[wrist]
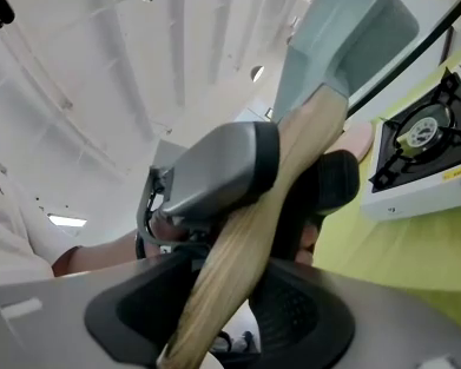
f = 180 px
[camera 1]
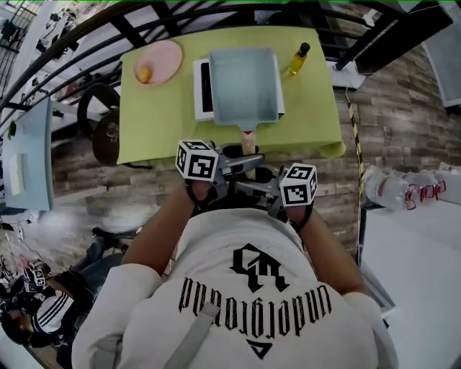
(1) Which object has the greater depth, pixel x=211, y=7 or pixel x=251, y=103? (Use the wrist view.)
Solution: pixel x=251, y=103
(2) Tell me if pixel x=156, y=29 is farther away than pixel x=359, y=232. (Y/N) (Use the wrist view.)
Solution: Y
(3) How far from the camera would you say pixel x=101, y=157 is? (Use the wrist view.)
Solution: 3.02 metres
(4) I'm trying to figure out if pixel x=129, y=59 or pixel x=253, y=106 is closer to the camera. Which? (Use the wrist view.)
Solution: pixel x=129, y=59
